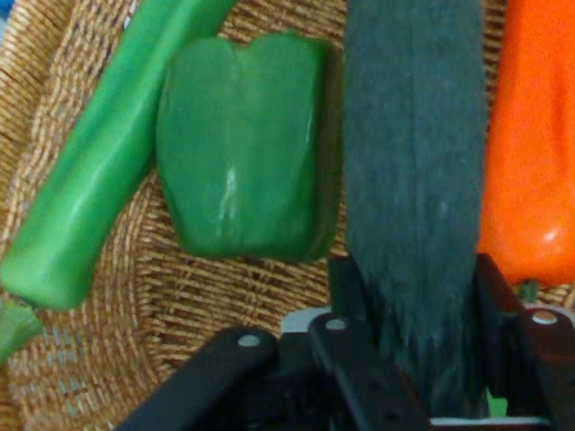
**Does the point at (375, 152) appear deeper in the image than the orange-red pepper at (537, 96)?**
no

**What depth would a depth sensor at the camera report for the green bell pepper at (247, 148), in millimeters? A rough figure will do. Use a full sentence.**
Judging by eye, the green bell pepper at (247, 148) is 260 mm from the camera.

**Camera distance of the long dark green cucumber at (412, 134), in millimeters? A rough figure will do. Use a full sentence.**
The depth at the long dark green cucumber at (412, 134) is 174 mm.

**How far away from the viewer does the long light green pepper at (119, 148) sit, in millimeters? A rough figure will do. Use a full sentence.**
Measured from the camera, the long light green pepper at (119, 148) is 284 mm away.

**What's the depth to the point at (378, 395), in millimeters? A rough figure will do. Use a full sentence.**
From where the picture was taken, the point at (378, 395) is about 117 mm away.

**Depth estimate for the point at (118, 120), please. Answer in millimeters. A rough figure will do. Use a full sentence.**
The point at (118, 120) lies at roughly 285 mm from the camera.

